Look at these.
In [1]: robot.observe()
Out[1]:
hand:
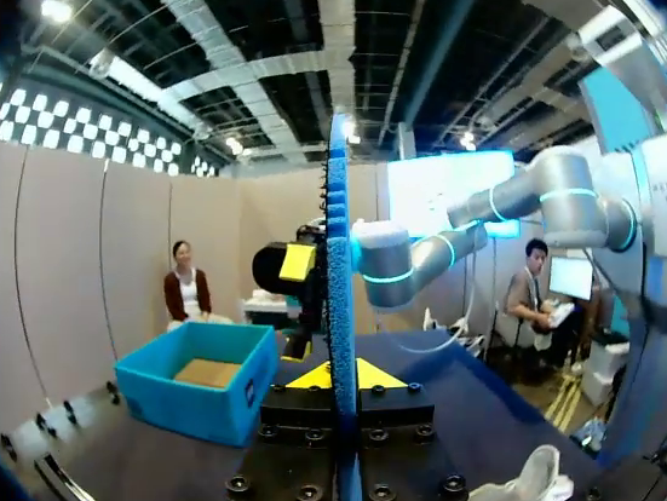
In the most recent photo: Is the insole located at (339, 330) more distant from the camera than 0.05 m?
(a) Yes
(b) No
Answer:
(a)
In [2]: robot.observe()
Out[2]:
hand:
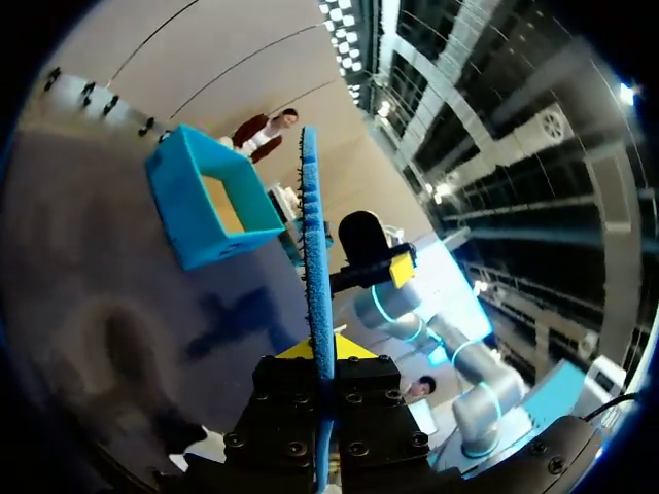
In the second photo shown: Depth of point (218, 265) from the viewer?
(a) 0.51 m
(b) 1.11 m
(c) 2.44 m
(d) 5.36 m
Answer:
(a)
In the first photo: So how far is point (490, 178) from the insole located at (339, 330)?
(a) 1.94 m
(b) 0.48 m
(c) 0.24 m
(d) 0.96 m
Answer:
(a)
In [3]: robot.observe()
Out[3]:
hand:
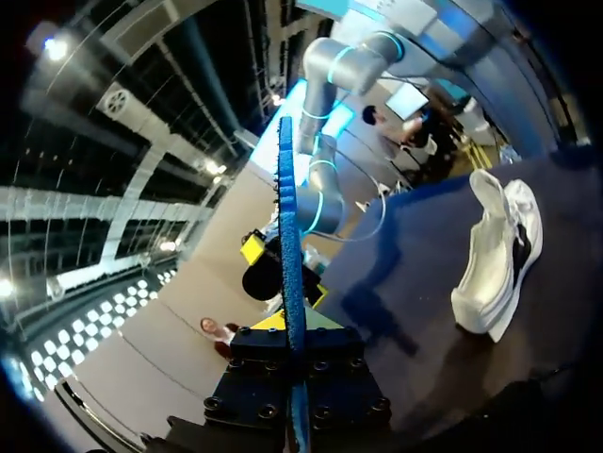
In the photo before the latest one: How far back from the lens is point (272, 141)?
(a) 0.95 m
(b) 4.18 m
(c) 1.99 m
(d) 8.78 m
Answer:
(c)
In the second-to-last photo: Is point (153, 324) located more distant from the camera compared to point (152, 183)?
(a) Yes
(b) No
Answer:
(b)
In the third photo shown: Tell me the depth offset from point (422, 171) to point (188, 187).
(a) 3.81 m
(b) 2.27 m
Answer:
(a)
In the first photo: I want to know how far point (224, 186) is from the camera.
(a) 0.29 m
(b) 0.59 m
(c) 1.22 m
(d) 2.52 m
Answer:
(d)
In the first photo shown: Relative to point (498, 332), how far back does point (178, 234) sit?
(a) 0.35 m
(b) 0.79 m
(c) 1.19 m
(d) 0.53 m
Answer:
(a)
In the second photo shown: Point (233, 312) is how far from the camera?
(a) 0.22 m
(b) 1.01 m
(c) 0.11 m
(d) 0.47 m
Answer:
(d)
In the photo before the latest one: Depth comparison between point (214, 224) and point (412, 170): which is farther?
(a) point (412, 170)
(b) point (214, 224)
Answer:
(a)
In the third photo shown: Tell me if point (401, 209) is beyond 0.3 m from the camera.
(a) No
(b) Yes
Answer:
(b)
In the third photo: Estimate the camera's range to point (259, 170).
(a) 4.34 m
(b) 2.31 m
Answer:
(b)
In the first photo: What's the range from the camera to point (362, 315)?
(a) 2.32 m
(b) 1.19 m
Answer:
(a)
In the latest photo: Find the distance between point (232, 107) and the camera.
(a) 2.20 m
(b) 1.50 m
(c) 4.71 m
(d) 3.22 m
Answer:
(c)
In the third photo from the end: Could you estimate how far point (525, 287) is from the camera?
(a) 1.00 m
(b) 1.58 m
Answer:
(b)
